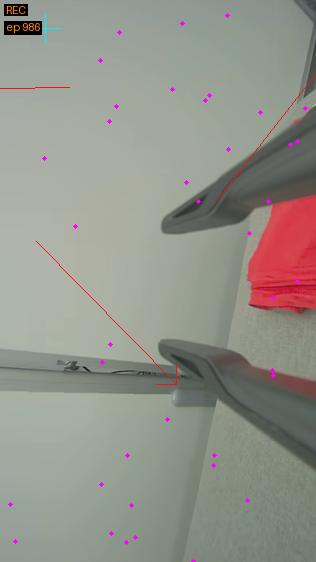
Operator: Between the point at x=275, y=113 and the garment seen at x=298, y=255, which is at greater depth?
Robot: point at x=275, y=113
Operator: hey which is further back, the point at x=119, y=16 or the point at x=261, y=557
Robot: point at x=119, y=16
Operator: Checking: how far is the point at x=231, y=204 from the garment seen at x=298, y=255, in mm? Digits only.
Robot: 184
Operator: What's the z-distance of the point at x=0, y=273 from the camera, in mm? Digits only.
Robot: 401
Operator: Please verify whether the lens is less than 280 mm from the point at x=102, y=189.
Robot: no
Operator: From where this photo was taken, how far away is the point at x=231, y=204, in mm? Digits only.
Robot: 79
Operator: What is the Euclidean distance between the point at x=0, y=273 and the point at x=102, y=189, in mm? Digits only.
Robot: 216
